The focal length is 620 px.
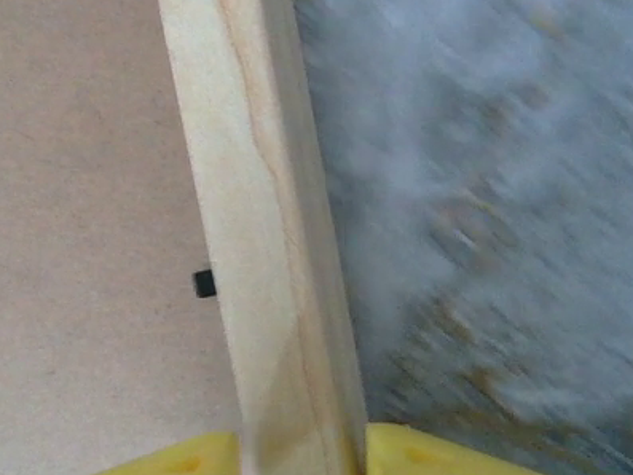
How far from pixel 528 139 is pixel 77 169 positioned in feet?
0.256

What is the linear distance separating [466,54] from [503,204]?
0.022m

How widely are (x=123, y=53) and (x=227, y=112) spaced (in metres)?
0.029

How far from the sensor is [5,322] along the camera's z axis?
12.6 cm

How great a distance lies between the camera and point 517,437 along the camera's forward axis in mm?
98

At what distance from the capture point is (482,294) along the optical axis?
3.75 inches

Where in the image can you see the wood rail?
(247, 158)

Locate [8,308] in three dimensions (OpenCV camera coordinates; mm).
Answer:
(-63, 14, 125)

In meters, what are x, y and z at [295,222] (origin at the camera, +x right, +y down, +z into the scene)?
(-0.003, -0.002, 0.088)

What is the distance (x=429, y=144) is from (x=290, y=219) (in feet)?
0.078

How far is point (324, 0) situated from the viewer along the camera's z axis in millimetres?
93

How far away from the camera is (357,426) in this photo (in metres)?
0.097

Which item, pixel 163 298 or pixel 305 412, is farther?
pixel 163 298

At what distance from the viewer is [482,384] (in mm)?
98

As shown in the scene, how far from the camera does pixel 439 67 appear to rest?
9.0 centimetres

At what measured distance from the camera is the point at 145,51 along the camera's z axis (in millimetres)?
104

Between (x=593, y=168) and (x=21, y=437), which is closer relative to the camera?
(x=593, y=168)
